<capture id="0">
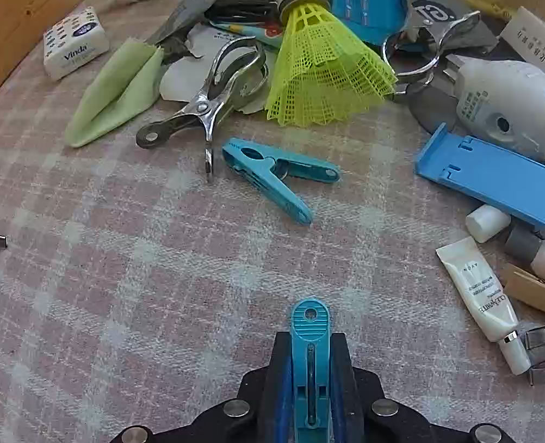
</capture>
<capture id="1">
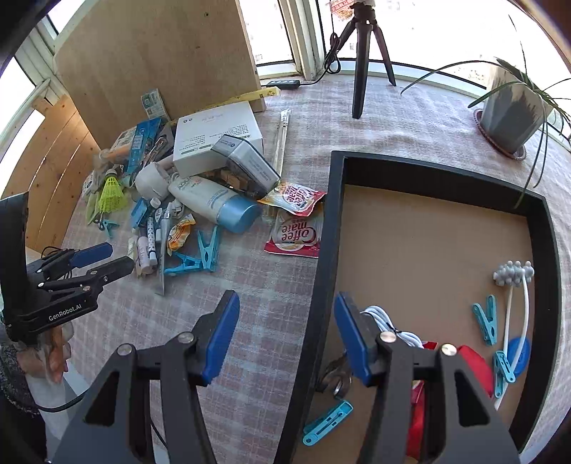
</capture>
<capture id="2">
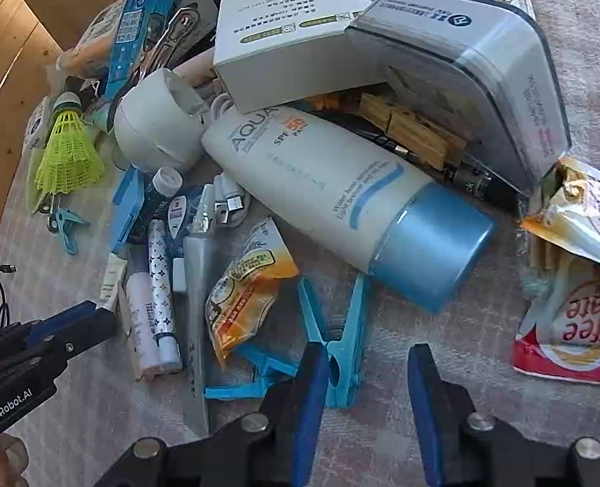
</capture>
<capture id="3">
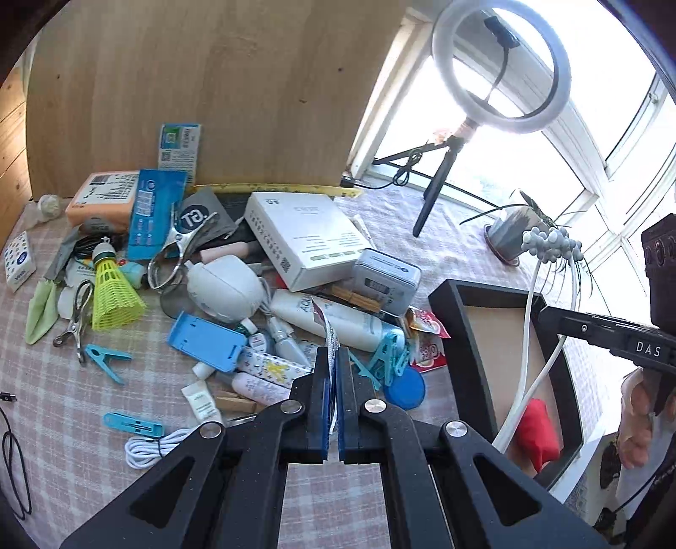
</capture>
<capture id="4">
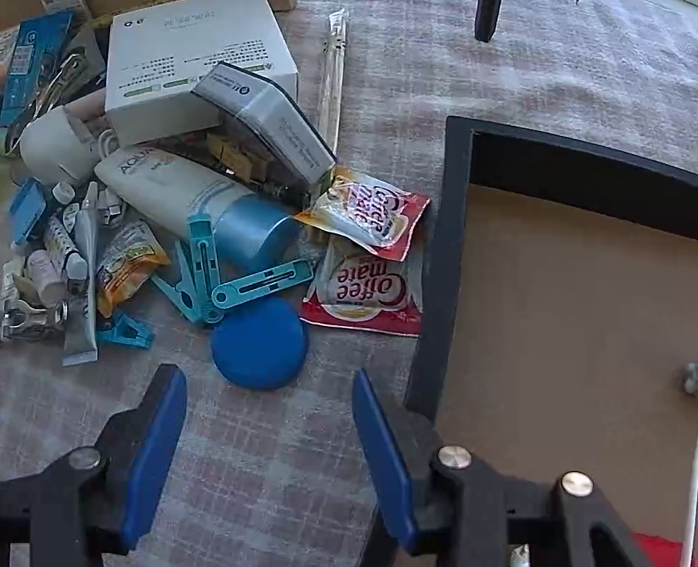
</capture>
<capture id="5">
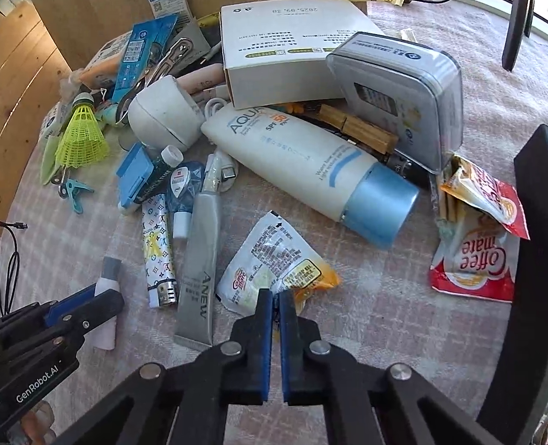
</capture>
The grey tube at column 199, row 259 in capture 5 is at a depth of 14.6 centimetres.
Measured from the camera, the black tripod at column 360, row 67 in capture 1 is 22.9 centimetres away.
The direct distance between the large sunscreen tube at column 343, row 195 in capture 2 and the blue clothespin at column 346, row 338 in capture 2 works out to 5.2 centimetres.
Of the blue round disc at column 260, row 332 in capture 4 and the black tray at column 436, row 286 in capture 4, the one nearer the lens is the black tray.
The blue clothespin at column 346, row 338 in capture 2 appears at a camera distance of 13.2 centimetres.
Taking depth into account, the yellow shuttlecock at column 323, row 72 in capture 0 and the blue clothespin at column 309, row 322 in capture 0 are 12.3 centimetres apart.
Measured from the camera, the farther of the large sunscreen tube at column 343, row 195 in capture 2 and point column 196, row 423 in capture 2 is point column 196, row 423 in capture 2.
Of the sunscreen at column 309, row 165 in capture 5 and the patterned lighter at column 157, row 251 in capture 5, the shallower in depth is the sunscreen.
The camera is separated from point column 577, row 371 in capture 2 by 9.7 centimetres.
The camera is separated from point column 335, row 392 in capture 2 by 12.9 centimetres.
